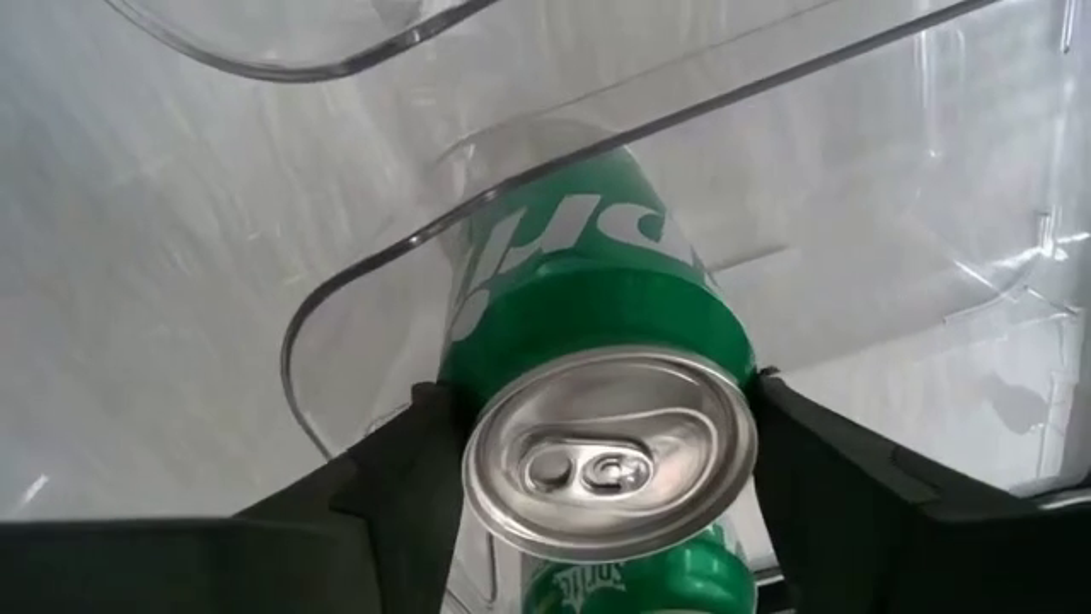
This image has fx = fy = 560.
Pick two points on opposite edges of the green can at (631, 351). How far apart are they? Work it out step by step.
Real size ~ 5.3 cm
Edges: (460, 390), (742, 327)
Size in pixels = sqrt((742 - 460)**2 + (390 - 327)**2) = 289 px
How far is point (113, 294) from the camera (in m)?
0.207
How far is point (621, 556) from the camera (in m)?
0.108
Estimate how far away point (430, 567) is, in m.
0.085
